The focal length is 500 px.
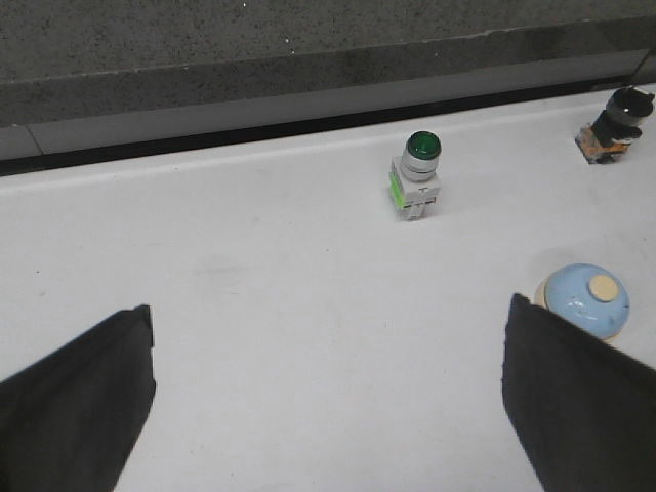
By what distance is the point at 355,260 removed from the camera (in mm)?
399

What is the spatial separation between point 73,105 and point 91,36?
5.3 cm

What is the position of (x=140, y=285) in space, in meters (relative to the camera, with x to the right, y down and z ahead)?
(-0.139, 0.046, 0.373)

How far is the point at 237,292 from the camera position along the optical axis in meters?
0.376

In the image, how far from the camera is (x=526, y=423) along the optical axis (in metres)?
0.089

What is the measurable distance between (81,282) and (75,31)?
186 millimetres

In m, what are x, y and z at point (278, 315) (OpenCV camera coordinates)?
(-0.037, 0.067, 0.369)

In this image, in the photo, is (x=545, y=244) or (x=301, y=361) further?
(x=545, y=244)

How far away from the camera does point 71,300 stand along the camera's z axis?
0.362 metres

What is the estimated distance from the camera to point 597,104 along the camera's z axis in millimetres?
516

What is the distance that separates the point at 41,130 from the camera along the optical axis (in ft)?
1.302

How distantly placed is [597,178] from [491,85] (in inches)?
5.13

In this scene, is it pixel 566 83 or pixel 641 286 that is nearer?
pixel 641 286

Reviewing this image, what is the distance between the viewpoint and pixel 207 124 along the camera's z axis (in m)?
0.437

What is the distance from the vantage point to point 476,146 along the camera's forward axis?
1.561 feet

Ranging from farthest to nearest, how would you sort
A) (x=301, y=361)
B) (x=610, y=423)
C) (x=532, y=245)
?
(x=532, y=245)
(x=301, y=361)
(x=610, y=423)

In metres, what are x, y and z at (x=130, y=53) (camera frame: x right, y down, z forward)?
(-0.144, -0.123, 0.367)

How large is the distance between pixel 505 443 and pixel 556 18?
0.339 meters

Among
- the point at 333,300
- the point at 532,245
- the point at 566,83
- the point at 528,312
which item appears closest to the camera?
the point at 528,312

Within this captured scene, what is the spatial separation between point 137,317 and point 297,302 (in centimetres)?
28.6

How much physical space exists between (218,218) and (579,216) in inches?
12.14

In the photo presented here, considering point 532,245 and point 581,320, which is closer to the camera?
point 581,320

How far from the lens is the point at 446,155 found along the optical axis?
46.7 cm
